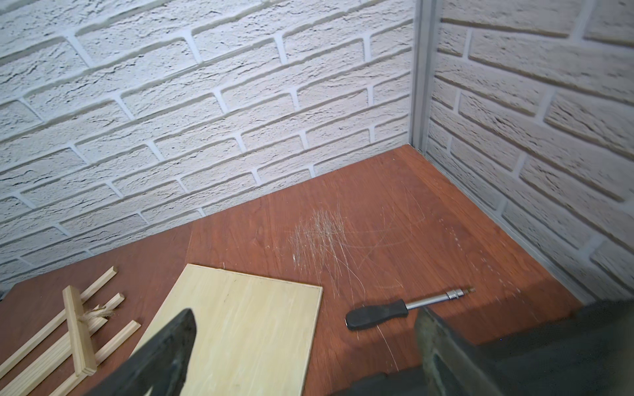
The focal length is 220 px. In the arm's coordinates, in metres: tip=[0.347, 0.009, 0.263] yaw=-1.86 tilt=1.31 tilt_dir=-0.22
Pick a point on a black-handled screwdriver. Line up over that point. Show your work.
Black-handled screwdriver: pixel (377, 314)
Where the gripper would land: below the image
Gap right in the image ≈ 0.040 m
Gap up in the image ≈ 0.091 m
Image right, in the arm's axes = (cos(yaw), sin(yaw)) = (cos(-1.86), sin(-1.86)) = (-0.285, -0.958)
Image up, in the arm's axes = (-sin(yaw), cos(yaw)) = (0.958, -0.285)
Move = gap right × image right + gap up × image up = 0.040 × (-0.285, -0.958) + 0.091 × (0.958, -0.285) = (0.076, -0.064) m
Goal = tip + move = (0.347, 0.009) + (0.076, -0.064) = (0.423, -0.055) m
Length of the move = √(0.076² + (-0.064)²) = 0.099 m
Lined up before the move (within 0.02 m)? 0.099 ≥ 0.02, so no
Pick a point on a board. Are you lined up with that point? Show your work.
Board: pixel (240, 325)
Where the gripper would land: below the image
Gap right in the image ≈ -0.175 m
Gap up in the image ≈ 0.098 m
Image right, in the arm's axes = (cos(yaw), sin(yaw)) = (cos(-1.86), sin(-1.86)) = (-0.285, -0.958)
Image up, in the arm's axes = (-sin(yaw), cos(yaw)) = (0.958, -0.285)
Move = gap right × image right + gap up × image up = -0.175 × (-0.285, -0.958) + 0.098 × (0.958, -0.285) = (0.144, 0.140) m
Goal = tip + move = (0.347, 0.009) + (0.144, 0.140) = (0.491, 0.149) m
Length of the move = √(0.144² + 0.140²) = 0.201 m
Lined up (within 0.02 m)? 0.201 ≥ 0.02, so no
